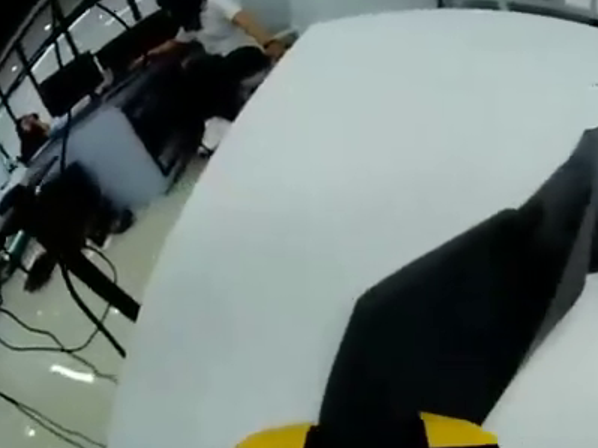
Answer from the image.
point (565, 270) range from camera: 0.12 meters
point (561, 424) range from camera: 0.08 meters
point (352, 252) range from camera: 0.19 meters
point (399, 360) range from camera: 0.12 meters
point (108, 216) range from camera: 1.96 meters
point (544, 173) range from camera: 0.18 meters
